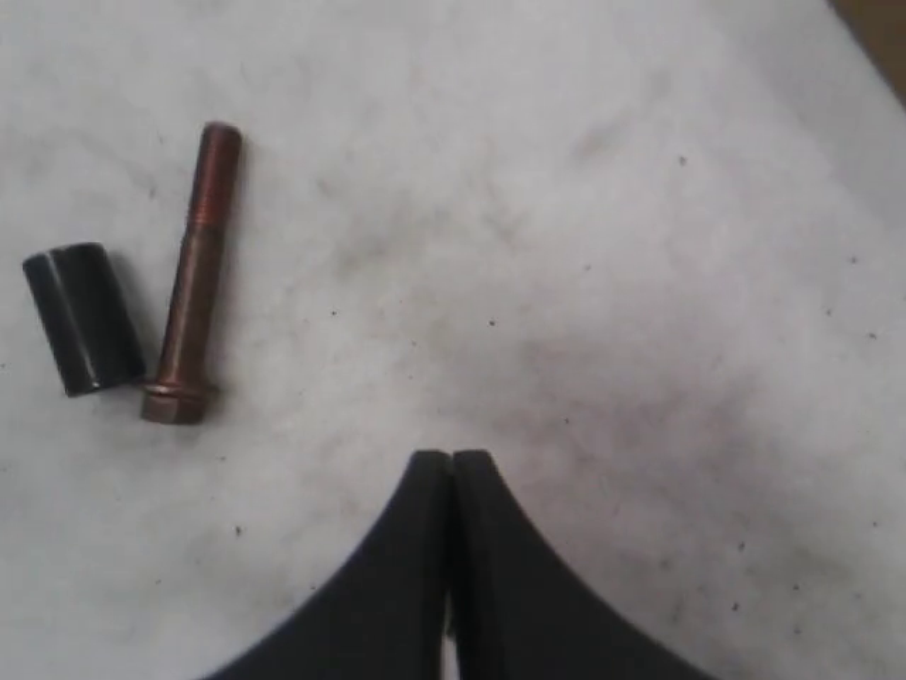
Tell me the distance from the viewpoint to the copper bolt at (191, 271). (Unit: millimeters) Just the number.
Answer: 171
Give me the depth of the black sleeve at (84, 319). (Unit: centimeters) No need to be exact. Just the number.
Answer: 16
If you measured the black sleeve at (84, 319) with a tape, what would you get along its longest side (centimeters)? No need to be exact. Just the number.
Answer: 3
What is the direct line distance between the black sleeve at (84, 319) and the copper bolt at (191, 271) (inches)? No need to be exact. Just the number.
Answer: 1
